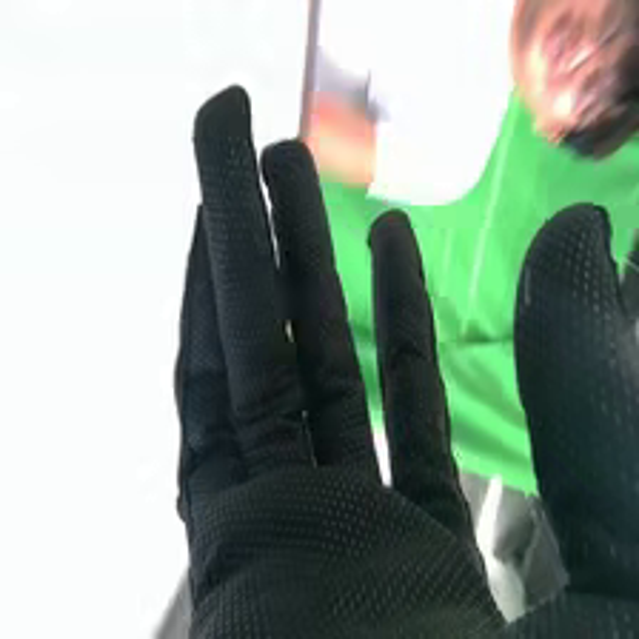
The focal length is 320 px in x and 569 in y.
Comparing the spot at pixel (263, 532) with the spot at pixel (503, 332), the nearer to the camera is the spot at pixel (263, 532).
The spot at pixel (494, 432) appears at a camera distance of 4.2 feet.
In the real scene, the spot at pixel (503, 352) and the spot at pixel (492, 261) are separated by 0.7 feet, point to point.
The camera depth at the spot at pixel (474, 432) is 4.2 feet.
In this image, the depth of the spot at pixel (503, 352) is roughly 4.1 feet.
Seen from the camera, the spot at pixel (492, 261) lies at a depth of 3.9 feet.
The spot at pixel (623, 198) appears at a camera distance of 3.4 feet.
